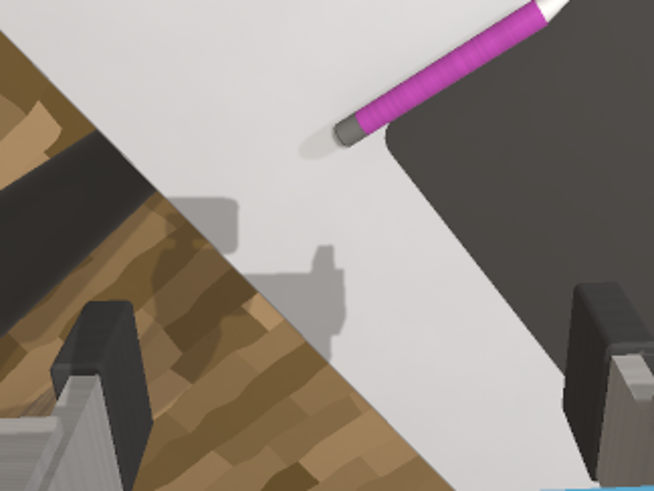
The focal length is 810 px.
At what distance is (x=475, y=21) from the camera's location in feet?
1.152

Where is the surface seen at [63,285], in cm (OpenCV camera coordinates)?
(-44.8, 6.9, 140.8)

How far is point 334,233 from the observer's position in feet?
1.322

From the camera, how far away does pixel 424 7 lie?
0.352 metres

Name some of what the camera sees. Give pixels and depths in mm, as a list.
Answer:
- marker (451, 67): 348 mm

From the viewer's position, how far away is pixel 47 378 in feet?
4.906

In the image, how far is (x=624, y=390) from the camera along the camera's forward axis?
0.095m

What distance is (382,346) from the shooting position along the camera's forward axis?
42.4 centimetres

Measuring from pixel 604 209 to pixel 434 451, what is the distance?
6.47 inches

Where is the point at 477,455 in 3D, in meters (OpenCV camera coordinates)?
(0.083, 0.115, 0.442)

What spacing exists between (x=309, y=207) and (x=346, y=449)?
111.6cm

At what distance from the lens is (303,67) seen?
372mm

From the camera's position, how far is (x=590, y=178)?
14.55 inches
